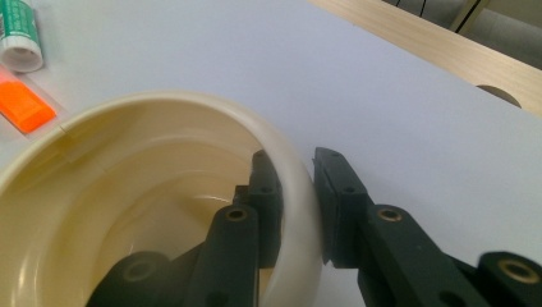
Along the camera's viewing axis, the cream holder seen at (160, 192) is 0.158 metres out.
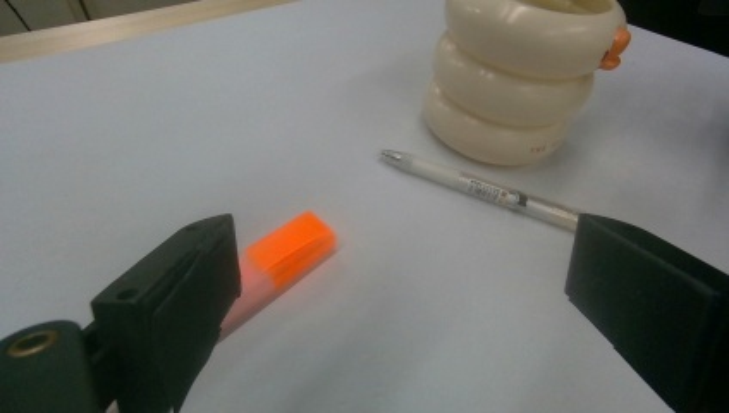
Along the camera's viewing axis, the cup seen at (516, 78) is 0.208 metres out.
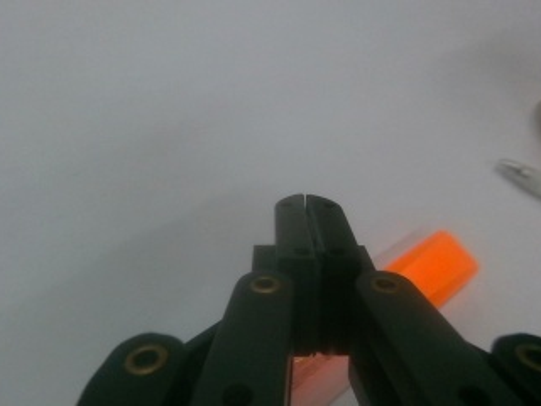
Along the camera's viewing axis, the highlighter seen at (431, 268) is 0.150 metres out.
